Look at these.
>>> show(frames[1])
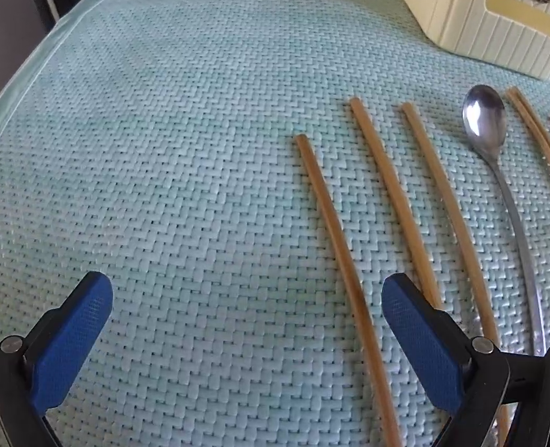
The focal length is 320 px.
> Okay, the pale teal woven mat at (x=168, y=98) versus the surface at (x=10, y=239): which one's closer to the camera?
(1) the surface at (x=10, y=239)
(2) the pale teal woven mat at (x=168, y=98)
(1) the surface at (x=10, y=239)
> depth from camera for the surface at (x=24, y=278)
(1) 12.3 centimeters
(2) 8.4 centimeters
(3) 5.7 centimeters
(1) 12.3 centimeters
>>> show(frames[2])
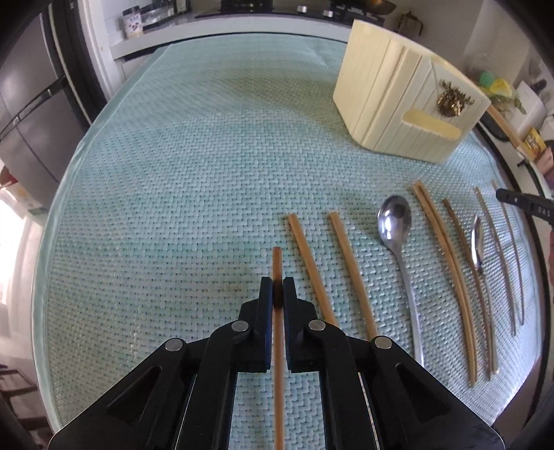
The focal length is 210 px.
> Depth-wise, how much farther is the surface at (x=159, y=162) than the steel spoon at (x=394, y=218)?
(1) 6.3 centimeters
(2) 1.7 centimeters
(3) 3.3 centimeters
(3) 3.3 centimeters
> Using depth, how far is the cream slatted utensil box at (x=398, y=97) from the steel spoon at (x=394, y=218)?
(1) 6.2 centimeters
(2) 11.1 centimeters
(2) 11.1 centimeters
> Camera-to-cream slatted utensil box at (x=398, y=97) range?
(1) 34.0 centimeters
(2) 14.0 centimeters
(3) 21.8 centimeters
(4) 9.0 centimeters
(2) 14.0 centimeters
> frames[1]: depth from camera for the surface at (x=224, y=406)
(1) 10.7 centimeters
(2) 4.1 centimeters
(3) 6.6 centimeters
(1) 10.7 centimeters
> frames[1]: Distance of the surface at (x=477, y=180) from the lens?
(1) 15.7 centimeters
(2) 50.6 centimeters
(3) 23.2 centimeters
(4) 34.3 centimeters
(1) 15.7 centimeters
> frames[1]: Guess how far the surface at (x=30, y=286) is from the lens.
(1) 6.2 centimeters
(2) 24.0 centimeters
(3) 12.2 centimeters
(3) 12.2 centimeters
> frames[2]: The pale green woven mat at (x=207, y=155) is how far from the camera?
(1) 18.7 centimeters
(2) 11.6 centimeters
(1) 18.7 centimeters
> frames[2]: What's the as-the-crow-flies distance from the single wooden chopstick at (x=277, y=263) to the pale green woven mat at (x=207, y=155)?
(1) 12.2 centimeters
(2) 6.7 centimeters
(1) 12.2 centimeters
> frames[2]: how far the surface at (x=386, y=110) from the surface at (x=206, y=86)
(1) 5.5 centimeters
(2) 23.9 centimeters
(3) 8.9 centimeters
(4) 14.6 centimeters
(2) 23.9 centimeters
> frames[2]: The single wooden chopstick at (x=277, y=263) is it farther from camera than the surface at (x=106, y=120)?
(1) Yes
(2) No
(2) No
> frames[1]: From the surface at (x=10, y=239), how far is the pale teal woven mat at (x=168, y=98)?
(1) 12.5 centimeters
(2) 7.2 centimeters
(1) 12.5 centimeters
